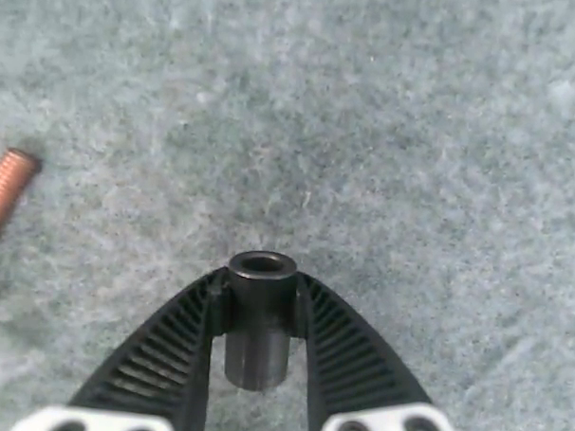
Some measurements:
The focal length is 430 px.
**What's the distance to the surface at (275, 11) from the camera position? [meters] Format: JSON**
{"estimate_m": 0.131}

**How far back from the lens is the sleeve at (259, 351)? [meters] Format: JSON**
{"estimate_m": 0.117}

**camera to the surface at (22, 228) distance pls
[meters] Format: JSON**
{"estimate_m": 0.132}

